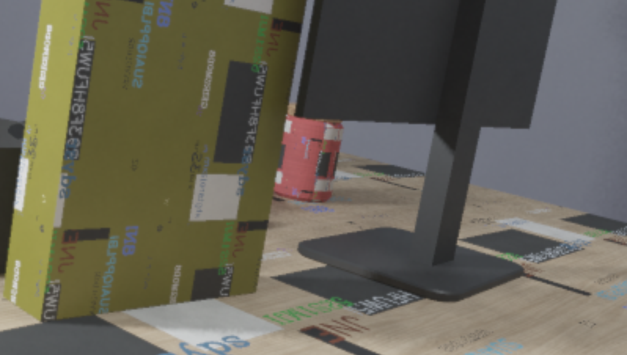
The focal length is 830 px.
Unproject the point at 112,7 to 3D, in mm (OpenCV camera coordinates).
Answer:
(-124, -105, 501)

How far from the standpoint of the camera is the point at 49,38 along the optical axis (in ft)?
1.672

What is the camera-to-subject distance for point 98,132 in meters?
0.515

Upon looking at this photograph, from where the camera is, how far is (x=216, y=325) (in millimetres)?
574

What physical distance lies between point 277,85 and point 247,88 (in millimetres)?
32

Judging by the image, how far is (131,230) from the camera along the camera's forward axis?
0.554 m

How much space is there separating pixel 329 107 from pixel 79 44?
0.224m

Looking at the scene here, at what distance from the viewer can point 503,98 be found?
0.974 m

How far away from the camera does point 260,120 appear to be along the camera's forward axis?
62.4cm

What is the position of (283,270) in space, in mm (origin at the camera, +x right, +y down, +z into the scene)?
(-27, 84, 750)

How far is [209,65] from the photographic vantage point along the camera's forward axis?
1.880 ft

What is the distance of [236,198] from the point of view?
0.624 m

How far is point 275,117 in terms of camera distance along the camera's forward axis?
2.087 feet

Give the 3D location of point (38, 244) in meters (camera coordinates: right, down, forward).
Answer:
(-0.175, 0.043, 0.516)
